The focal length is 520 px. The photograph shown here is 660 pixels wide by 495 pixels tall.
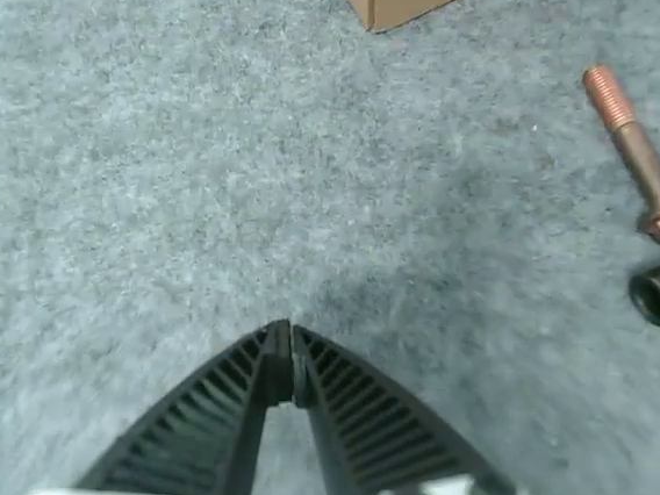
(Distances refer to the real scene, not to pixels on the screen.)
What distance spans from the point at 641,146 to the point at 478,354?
0.318ft

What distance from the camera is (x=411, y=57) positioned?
218 mm

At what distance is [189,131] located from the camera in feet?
0.69

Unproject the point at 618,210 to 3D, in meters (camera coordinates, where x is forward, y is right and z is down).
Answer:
(0.190, 0.103, -0.013)

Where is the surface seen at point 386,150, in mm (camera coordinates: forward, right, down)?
(202, 22, -37)

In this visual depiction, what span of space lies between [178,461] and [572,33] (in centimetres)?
22.2

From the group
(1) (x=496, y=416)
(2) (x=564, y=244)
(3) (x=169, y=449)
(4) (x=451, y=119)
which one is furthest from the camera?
(4) (x=451, y=119)

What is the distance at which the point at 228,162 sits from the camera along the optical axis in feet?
0.67

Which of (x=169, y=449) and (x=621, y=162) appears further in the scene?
(x=621, y=162)

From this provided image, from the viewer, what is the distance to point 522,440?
16.3 centimetres

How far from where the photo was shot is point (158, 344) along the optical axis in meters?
0.18

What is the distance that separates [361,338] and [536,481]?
6.7 cm

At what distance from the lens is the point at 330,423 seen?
0.09 meters

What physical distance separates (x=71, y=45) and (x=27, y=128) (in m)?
0.04

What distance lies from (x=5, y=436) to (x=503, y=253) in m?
0.18

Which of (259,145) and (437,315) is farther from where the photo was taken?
(259,145)

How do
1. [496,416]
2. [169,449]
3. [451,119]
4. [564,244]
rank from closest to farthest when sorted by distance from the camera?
[169,449], [496,416], [564,244], [451,119]

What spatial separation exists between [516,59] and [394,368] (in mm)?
136

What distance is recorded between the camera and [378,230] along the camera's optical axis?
19.0 cm

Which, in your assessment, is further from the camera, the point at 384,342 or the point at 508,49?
the point at 508,49

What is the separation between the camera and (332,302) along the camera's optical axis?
7.14 inches

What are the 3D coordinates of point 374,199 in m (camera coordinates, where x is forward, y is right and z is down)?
(0.195, 0.017, -0.018)

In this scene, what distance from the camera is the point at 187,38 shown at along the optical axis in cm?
22.7
